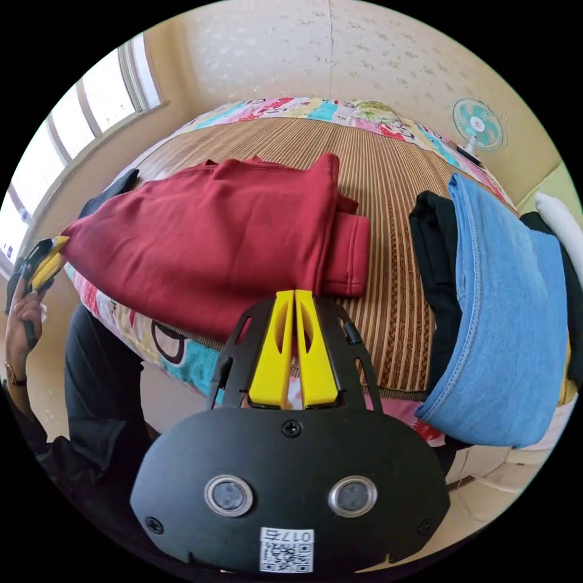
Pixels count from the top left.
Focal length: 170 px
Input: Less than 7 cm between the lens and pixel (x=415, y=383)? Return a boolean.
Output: False
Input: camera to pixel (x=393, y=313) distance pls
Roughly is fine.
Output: Approximately 19 cm.
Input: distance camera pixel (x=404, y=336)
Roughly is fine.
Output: Approximately 17 cm.
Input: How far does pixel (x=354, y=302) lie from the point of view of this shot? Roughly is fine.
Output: Approximately 20 cm.
